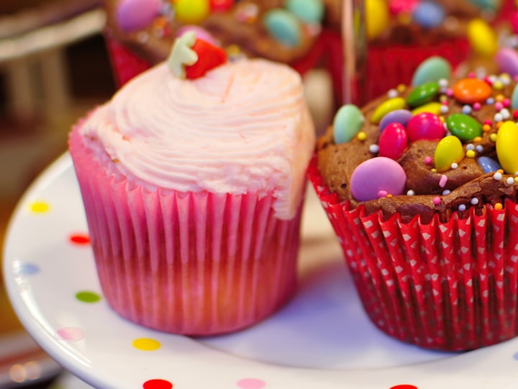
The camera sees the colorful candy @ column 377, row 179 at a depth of 0.360 m.
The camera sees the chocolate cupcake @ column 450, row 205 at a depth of 0.357 m.
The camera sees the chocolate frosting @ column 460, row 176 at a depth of 0.360 m.
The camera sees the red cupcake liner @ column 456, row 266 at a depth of 0.368 m.
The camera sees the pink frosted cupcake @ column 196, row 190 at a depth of 0.368 m.
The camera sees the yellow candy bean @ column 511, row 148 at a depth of 0.363 m.
